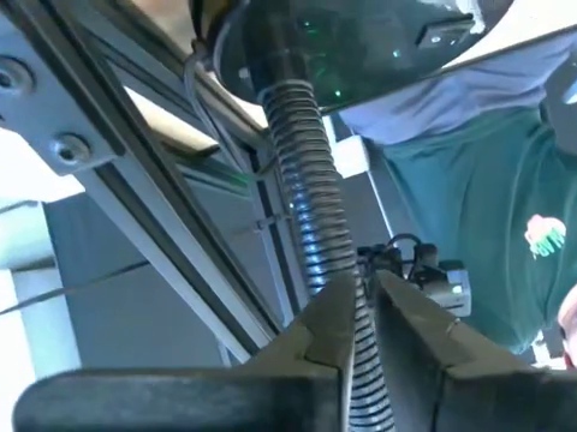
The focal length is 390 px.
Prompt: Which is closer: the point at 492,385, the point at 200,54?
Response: The point at 492,385

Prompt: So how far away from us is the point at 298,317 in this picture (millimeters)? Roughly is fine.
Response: 76 millimetres

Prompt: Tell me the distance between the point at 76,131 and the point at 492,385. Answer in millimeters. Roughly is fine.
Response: 120 millimetres

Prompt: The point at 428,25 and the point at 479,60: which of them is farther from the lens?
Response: The point at 479,60

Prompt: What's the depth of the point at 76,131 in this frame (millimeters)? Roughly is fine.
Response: 116 millimetres

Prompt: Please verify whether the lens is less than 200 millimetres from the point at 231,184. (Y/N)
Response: N

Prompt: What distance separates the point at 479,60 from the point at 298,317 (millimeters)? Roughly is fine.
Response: 310 millimetres

